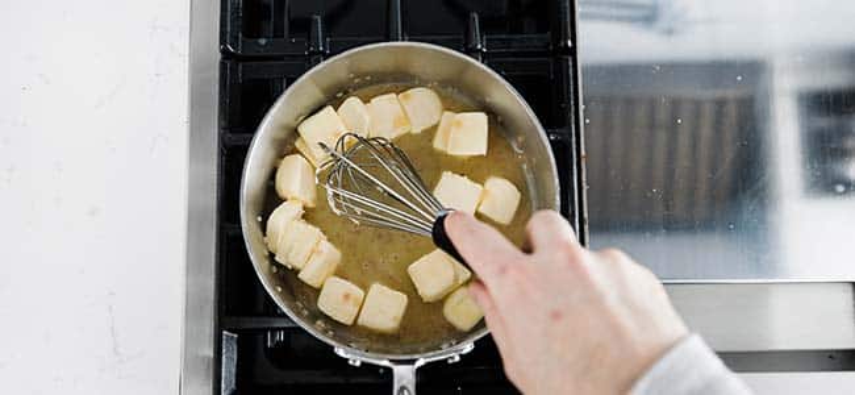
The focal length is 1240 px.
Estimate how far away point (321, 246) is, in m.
0.91
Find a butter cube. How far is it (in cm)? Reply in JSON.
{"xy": [321, 131], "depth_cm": 92.6}
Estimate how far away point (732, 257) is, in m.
0.97
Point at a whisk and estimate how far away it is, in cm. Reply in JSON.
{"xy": [382, 188], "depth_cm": 89.6}
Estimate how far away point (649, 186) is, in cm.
97.5
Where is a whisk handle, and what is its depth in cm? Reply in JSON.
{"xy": [443, 236], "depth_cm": 77.8}
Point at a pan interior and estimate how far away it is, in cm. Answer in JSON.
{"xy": [375, 82], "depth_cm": 95.3}
